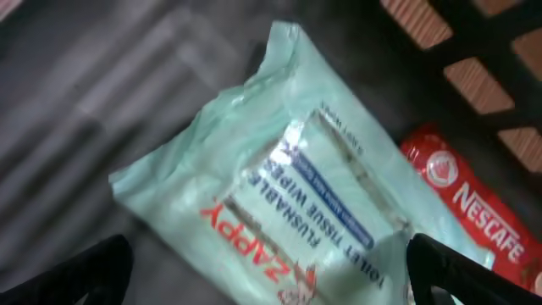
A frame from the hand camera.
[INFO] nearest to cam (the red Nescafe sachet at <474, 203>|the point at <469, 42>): The point at <469, 42>.
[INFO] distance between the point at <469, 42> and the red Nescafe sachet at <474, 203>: 6.8 cm.
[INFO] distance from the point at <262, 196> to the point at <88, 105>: 6.8 cm.
